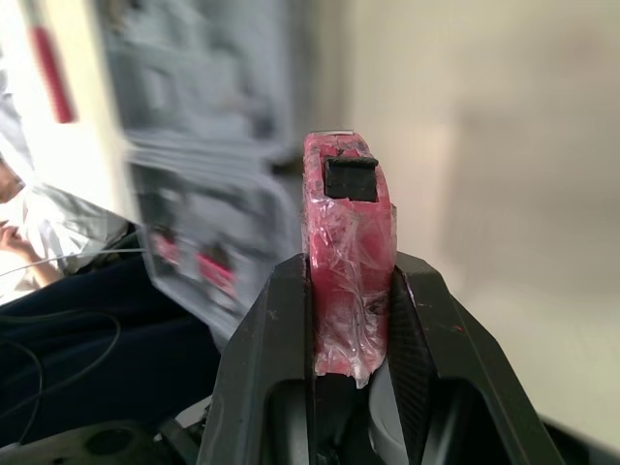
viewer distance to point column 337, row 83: 15.6cm
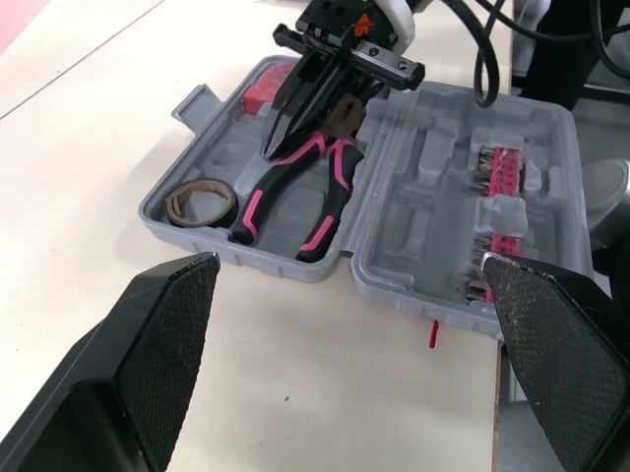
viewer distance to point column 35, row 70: 36.7cm
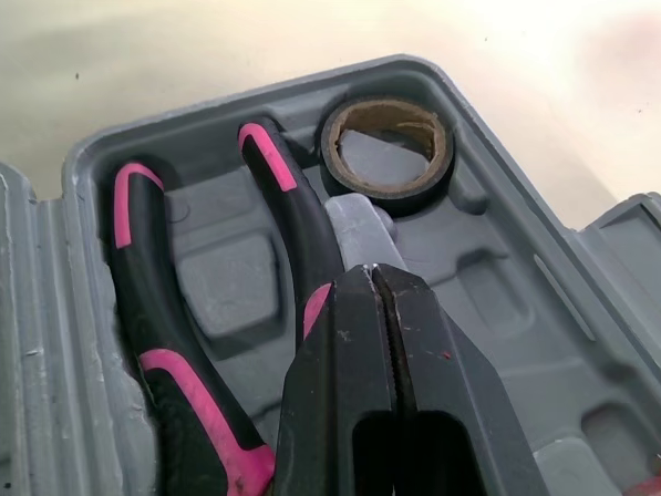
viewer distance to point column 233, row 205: 12.7cm
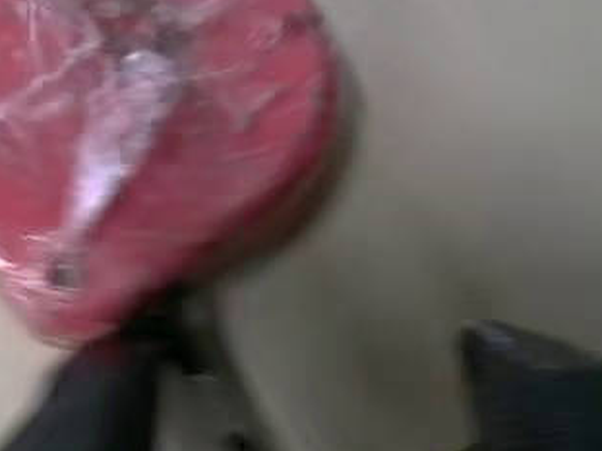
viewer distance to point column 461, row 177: 12.0cm
